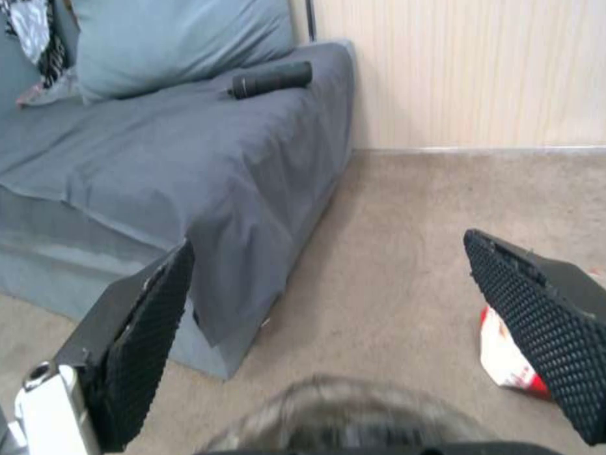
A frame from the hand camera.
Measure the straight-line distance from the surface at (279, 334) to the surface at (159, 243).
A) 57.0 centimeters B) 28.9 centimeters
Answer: B
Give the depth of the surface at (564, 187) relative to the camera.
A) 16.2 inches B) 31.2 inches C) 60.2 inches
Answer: B
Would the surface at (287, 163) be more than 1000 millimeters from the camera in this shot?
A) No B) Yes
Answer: A
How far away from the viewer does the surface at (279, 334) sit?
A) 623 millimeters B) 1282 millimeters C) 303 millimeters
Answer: A
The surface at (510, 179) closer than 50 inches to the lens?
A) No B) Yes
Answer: B
